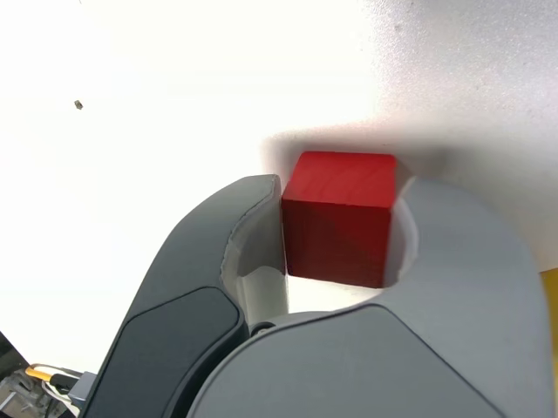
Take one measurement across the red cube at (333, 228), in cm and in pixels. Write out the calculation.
True size ~ 5.4 cm
Endpoints: (327, 281), (344, 152)
Size in pixels = sqrt((344 - 327)**2 + (281 - 152)**2) = 130 px
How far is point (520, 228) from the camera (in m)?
0.14
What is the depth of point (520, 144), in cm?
12.5
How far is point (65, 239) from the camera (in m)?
0.25
